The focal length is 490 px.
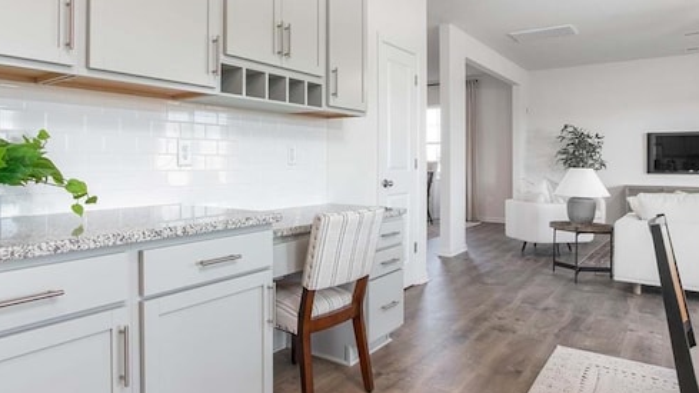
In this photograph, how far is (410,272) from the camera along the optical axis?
4.33 metres

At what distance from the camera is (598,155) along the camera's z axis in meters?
8.28

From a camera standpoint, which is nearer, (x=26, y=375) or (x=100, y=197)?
(x=26, y=375)

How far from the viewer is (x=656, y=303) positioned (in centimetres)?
403

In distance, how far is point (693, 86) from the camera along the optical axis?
776 centimetres

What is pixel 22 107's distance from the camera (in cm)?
170

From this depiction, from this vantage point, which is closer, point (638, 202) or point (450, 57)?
point (638, 202)

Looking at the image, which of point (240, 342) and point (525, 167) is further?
point (525, 167)

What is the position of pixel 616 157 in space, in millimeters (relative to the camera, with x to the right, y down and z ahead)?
(4267, -633, 8231)

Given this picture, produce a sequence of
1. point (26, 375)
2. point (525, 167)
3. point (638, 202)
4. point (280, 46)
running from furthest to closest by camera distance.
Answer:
point (525, 167)
point (638, 202)
point (280, 46)
point (26, 375)

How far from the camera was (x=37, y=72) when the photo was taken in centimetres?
156

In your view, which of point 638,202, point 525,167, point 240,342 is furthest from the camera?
point 525,167

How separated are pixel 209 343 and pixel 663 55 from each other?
837 cm

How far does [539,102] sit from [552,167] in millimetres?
1174

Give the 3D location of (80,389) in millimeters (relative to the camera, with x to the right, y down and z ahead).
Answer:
(-752, 539, 1323)

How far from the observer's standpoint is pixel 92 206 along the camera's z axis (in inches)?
76.0

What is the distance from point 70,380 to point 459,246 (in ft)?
16.6

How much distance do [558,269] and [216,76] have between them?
4.35 m

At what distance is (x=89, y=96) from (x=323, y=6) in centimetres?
136

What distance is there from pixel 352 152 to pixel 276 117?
0.79 m

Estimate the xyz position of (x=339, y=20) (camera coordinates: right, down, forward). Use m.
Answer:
(-0.06, -1.02, 2.80)

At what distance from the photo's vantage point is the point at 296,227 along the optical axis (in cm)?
214

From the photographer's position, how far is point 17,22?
141cm
